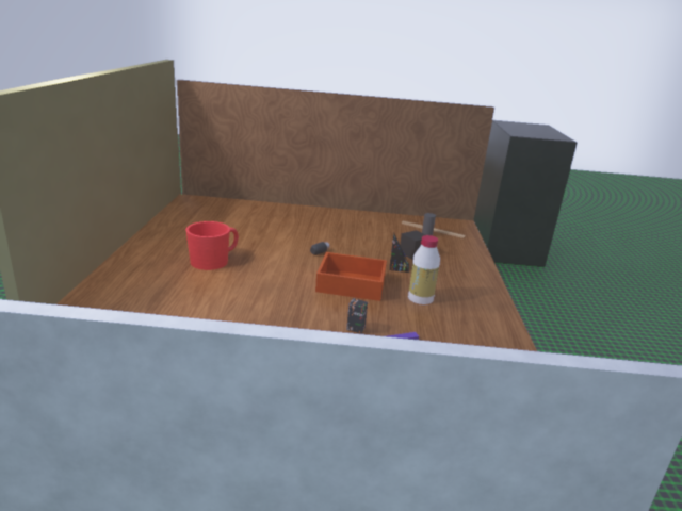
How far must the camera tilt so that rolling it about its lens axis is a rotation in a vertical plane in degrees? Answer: Approximately 24°.
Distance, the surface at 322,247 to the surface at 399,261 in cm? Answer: Approximately 17.7 cm.
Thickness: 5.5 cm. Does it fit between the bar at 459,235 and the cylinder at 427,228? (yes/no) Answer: No.
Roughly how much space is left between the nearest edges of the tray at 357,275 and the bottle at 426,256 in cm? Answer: Approximately 5.3 cm.
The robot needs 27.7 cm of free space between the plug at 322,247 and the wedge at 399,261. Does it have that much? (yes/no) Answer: No.
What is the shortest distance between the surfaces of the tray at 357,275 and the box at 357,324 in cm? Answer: Approximately 9.8 cm.
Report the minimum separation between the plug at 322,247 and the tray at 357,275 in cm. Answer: Approximately 6.4 cm.
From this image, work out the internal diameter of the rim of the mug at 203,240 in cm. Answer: Approximately 7.9 cm.
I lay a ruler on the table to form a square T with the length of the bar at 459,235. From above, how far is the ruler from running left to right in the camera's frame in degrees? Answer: Approximately 66°.
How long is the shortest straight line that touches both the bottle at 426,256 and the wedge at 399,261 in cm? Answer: Approximately 8.6 cm.
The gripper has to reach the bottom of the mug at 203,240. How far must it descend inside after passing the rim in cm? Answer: Approximately 7.3 cm.
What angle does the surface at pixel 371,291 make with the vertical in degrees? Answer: Approximately 0°.
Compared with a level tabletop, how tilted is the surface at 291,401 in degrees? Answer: Approximately 90°.
